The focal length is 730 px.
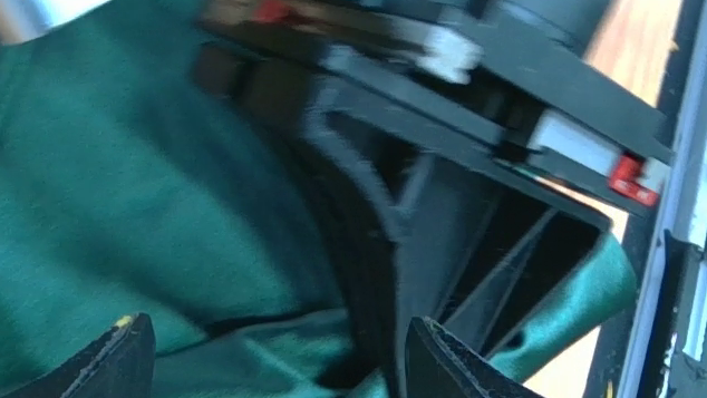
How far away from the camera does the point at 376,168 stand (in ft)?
0.52

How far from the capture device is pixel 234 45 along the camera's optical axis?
0.16 meters

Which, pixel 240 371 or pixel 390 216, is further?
pixel 240 371

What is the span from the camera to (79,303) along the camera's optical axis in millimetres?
181

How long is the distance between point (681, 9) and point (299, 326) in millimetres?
311

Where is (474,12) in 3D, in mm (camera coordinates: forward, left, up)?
(129, -20, 32)

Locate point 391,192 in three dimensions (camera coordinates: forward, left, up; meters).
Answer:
(0.154, -0.008, 0.001)

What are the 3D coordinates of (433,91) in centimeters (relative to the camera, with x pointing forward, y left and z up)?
(14.3, -1.5, 2.0)

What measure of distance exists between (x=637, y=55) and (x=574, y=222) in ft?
0.70

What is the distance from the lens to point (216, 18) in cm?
15.9

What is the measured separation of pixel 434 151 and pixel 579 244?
6.4cm

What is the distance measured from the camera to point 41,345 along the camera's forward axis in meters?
0.17

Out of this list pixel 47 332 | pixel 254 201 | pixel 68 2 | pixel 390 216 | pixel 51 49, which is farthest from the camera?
pixel 254 201

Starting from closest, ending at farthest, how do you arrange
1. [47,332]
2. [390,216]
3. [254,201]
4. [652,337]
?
1. [390,216]
2. [47,332]
3. [254,201]
4. [652,337]

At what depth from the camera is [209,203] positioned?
0.21m

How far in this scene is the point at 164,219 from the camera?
7.88 inches

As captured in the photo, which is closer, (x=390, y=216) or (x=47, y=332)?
(x=390, y=216)

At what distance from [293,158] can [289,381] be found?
0.07m

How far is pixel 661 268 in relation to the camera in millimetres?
344

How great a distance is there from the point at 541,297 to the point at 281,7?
102mm

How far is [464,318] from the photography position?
0.635ft

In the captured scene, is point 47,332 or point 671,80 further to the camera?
point 671,80

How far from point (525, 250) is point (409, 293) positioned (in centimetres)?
3.8
